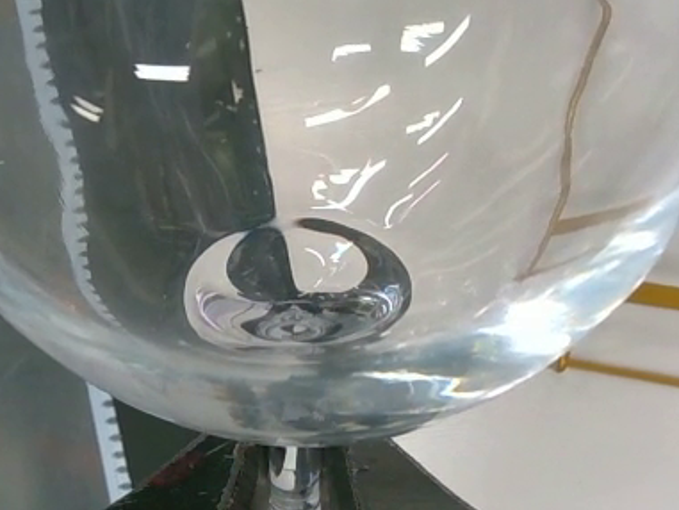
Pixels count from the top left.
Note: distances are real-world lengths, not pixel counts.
Give an estimate of the distance between the point at (154, 468) and the point at (669, 418).
Measured point to point, the point at (154, 468) and the point at (669, 418) are 31.4 centimeters apart.
Work out how far the point at (501, 466) is from the camera's viewpoint.
The point at (501, 466) sits 42.1 centimeters from the camera.
Give me the depth of the point at (512, 444).
The point at (512, 444) has a depth from the camera of 42.0 centimeters.
